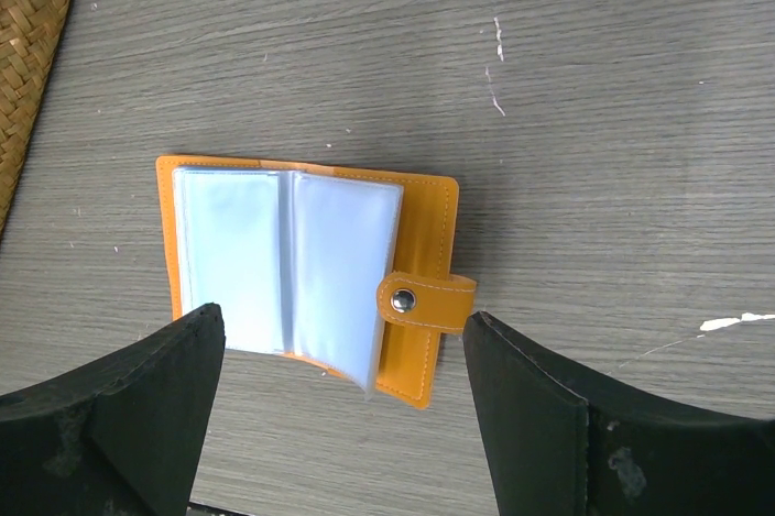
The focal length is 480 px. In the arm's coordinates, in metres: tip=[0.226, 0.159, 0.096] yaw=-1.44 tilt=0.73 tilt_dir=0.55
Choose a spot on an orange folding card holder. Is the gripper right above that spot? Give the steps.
Orange folding card holder: at (441, 291)
Going straight down, the gripper lands at: (379, 289)
Offset right in the image ~ 0.023 m
Offset up in the image ~ -0.001 m
Image right, in the arm's axes = (cos(yaw), sin(yaw)) = (cos(-1.44), sin(-1.44)) = (0.130, -0.991)
Image up, in the arm's axes = (-sin(yaw), cos(yaw)) = (0.991, 0.130)
Move = offset right * image right + offset up * image up = 0.023 * (0.130, -0.991) + (-0.001) * (0.991, 0.130) = (0.002, -0.023) m
New position = tip + move = (0.226, 0.159) + (0.002, -0.023) = (0.228, 0.136) m
Distance to move = sqrt(0.002**2 + (-0.023)**2) = 0.023 m
Lined up (within 0.02 m)? 0.023 >= 0.02, so no
